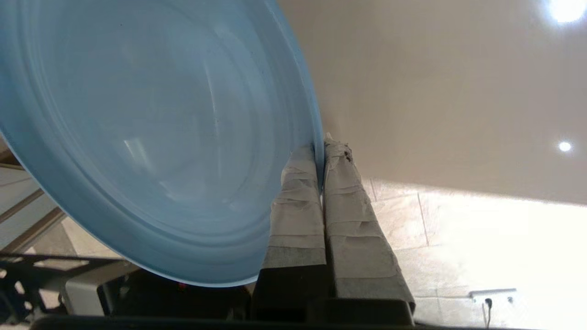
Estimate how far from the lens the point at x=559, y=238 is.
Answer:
1.255 metres.
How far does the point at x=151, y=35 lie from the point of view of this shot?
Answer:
0.167 metres.
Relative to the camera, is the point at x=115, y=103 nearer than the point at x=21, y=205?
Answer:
Yes.
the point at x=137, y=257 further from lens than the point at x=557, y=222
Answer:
No.
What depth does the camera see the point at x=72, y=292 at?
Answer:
0.438 metres.
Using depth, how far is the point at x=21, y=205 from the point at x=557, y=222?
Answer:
2.197 metres.
